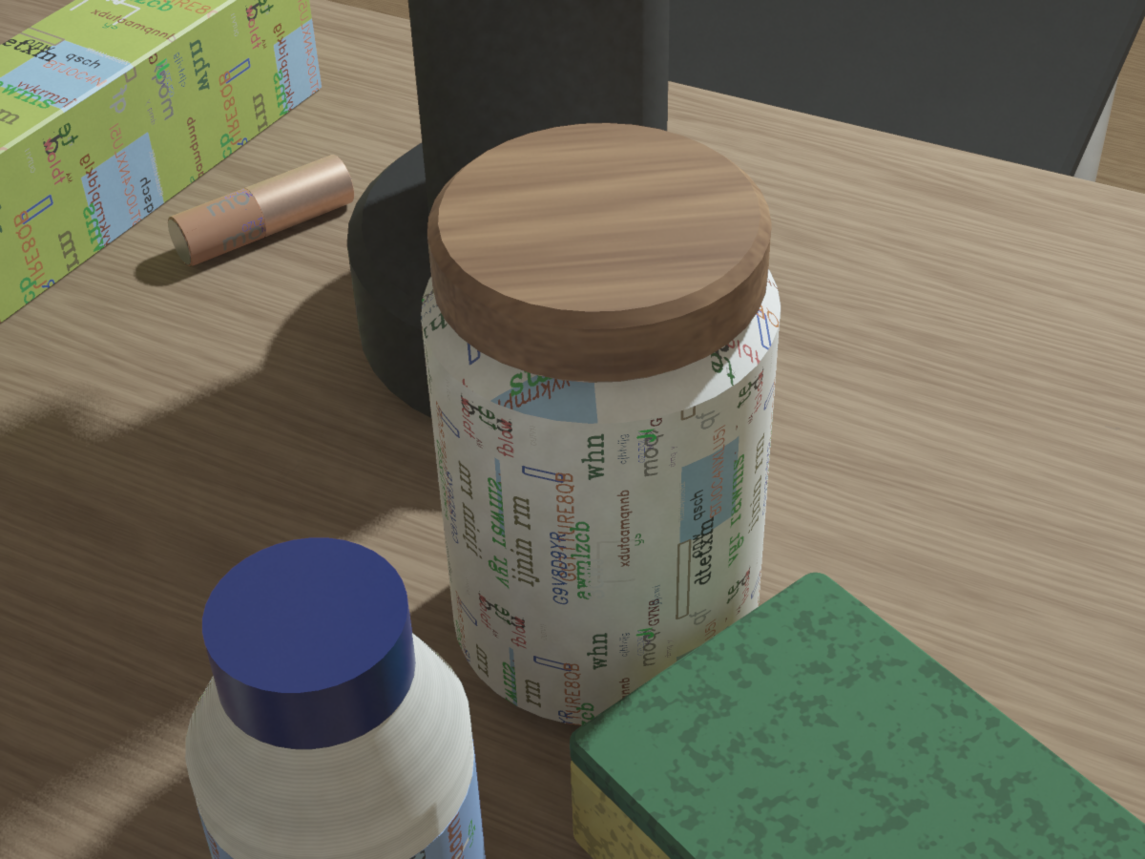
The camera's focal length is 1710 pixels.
> From the camera, how far is the battery at column 260, row 210? Give it in centimeters. Leave out the unit.
46.2
> I need the depth offset of the spot at pixel column 292, row 44 relative to the spot at pixel column 489, row 838, please. Give it in centimeters. Leave out the unit.
18.1
> What is the distance between the camera and the bottle at column 328, row 717? Give it in centimeters. Leave out the unit.
24.4
> Measure how far the bottle at column 328, row 717 and the jar at column 599, row 407 are from each other. Give it in centimeters. Leave out the unit.
7.1
> what depth is the spot at pixel column 771, row 557 at
Give it in centimeters. Leave out the unit.
37.9
> please estimate depth for the jar at column 599, row 407
Give it in centimeters. Leave out the unit.
28.4
> which one is more distant the spot at pixel column 615, row 598 or the spot at pixel column 426, row 450
spot at pixel column 426, row 450
